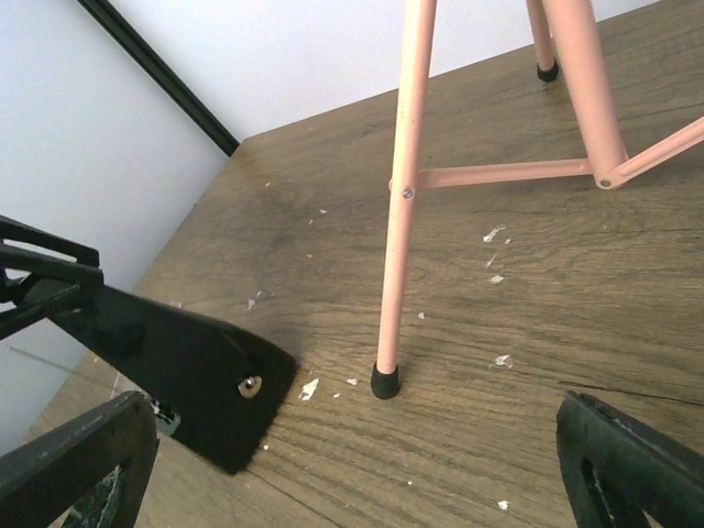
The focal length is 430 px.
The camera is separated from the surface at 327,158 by 61.0 cm.
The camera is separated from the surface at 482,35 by 51.2 cm.
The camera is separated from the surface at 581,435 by 8.4 cm.
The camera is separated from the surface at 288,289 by 46.5 cm.
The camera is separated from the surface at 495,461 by 24.5 cm.
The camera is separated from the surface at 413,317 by 34.5 cm.
